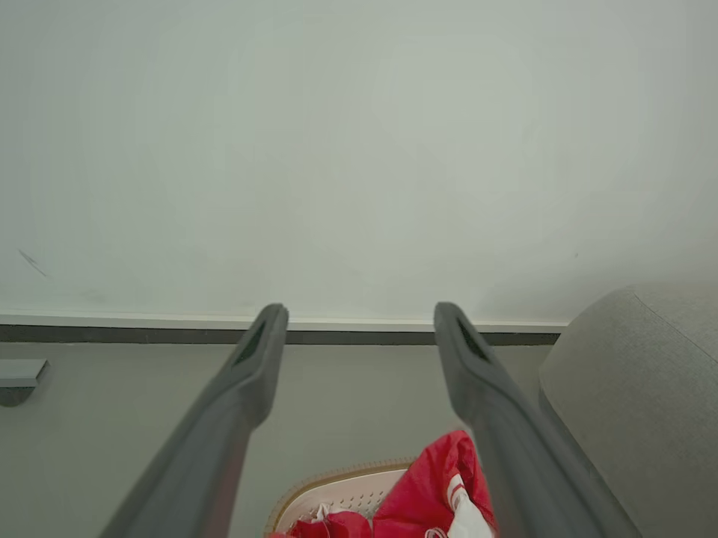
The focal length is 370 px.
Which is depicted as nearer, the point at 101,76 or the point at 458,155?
the point at 101,76

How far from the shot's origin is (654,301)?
0.499 m

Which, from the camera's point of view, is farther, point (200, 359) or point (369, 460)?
point (200, 359)

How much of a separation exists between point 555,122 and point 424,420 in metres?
0.568

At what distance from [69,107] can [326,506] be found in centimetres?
61.4

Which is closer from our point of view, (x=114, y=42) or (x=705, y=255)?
(x=114, y=42)

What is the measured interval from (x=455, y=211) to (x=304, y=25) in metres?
0.380

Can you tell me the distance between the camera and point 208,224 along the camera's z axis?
599 millimetres

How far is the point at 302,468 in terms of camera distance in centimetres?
54.4

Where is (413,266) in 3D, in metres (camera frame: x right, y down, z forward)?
(0.107, -0.004, 0.721)

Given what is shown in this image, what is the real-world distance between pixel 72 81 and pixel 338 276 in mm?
491

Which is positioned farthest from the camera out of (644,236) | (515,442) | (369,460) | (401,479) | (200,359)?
(644,236)

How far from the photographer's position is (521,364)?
832 millimetres

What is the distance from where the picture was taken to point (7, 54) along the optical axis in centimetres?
43.1

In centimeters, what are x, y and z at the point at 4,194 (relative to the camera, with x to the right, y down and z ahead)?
(-52.8, -11.2, 51.2)

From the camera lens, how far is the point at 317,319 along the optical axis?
74.7cm

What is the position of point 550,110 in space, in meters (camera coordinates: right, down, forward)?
(0.313, -0.259, 0.603)

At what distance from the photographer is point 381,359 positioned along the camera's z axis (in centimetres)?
78.1

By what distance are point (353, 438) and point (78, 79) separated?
664mm

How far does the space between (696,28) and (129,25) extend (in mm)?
841

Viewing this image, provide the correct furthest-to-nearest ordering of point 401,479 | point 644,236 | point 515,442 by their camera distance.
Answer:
point 644,236 → point 401,479 → point 515,442

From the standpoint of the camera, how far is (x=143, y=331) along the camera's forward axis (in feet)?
2.229

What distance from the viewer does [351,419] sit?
0.638 metres
